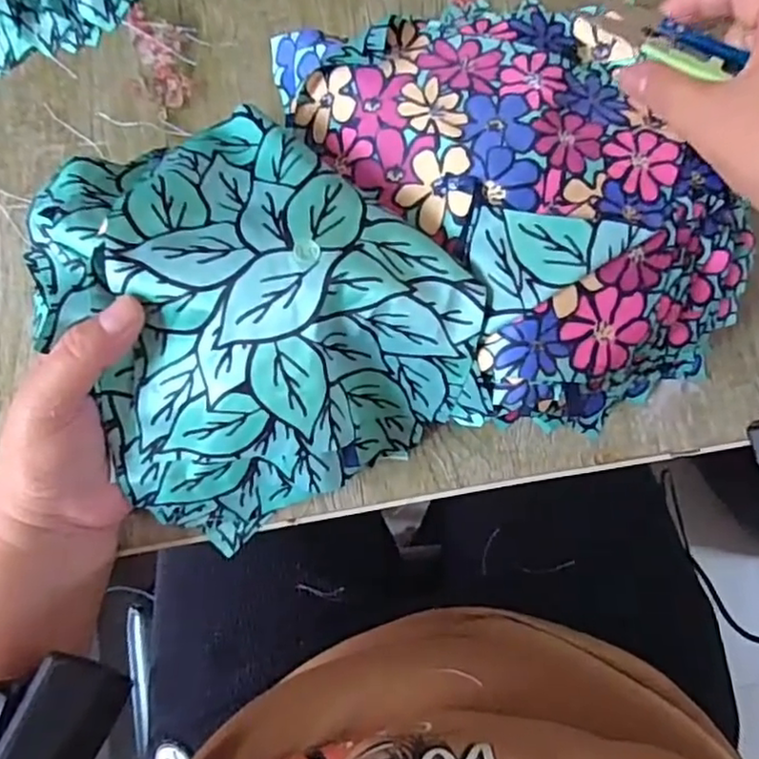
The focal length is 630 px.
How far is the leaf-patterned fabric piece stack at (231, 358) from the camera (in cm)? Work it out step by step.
Opposite edges: (70, 159), (264, 523)
True size ≈ 18.4 cm
Apparent size = √((264 − 70)² + (523 − 159)²) = 412 px
Depth = focal length × true size / apparent size = 630 × 18.4 / 412 = 28.1 cm
